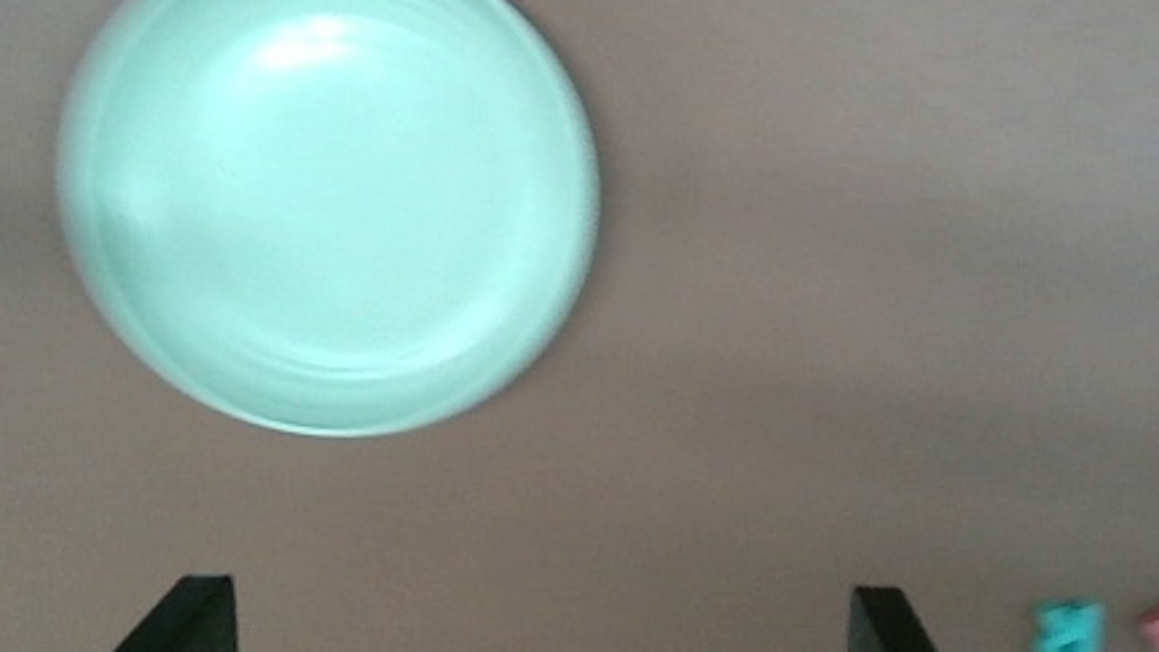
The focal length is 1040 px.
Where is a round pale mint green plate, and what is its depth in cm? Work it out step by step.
Pixel: (328, 151)
Opposite edges: (60, 182), (596, 182)
Apparent span = 596 − 60 = 536 px
Actual span ≈ 20.8 cm
Distance from the camera = focal length × actual span ÷ apparent span = 1040 × 20.8 ÷ 536 = 40.4 cm
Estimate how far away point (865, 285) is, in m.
0.46
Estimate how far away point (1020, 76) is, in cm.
44.9
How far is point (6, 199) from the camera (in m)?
0.41
